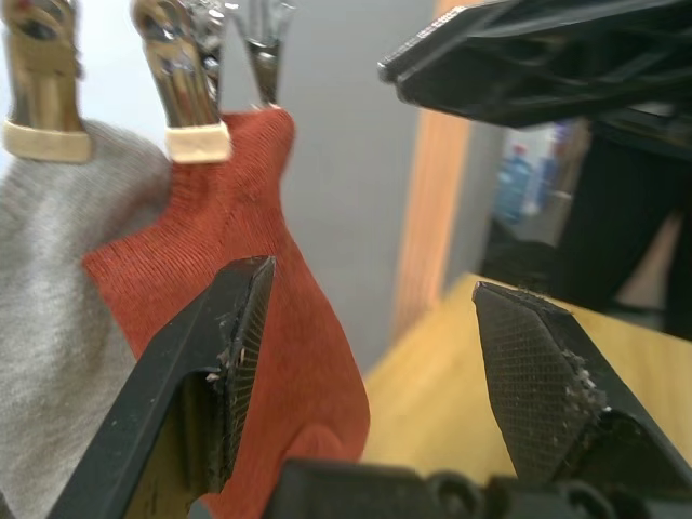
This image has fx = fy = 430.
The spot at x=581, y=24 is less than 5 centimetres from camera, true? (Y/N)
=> N
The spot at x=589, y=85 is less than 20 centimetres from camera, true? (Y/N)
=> Y
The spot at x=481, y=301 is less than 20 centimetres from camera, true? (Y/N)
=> Y
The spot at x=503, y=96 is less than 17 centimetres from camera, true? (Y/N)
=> Y
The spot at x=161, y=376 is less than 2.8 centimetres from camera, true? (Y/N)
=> N
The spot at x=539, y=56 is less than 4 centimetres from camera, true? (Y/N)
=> N
